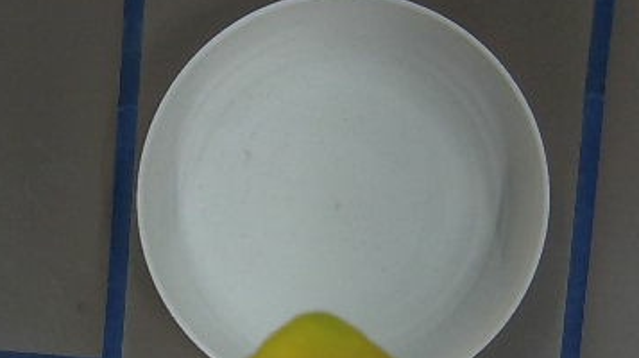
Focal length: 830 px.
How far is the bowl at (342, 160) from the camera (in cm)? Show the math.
Actual size ≈ 19.7 cm
Opposite edges: (138, 170), (546, 195)
Apparent size = √((546 − 138)² + (195 − 170)²) = 409 px
Depth = focal length × actual size / apparent size = 830 × 19.7 / 409 = 40.0 cm
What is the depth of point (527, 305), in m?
0.43
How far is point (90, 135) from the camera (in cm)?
42.6
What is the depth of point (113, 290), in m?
0.43
